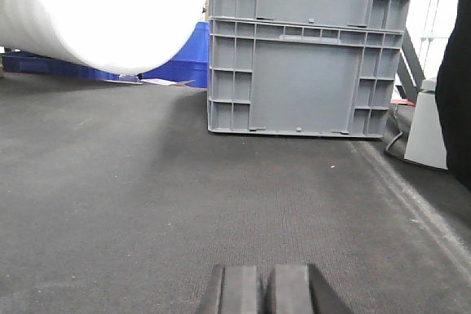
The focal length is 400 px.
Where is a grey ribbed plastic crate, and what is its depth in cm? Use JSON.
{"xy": [305, 68], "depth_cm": 84.2}
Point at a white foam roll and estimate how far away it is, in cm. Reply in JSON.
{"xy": [99, 33], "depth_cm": 116.5}
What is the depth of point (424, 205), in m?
0.588
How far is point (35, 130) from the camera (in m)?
0.798
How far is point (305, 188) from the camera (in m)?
0.620
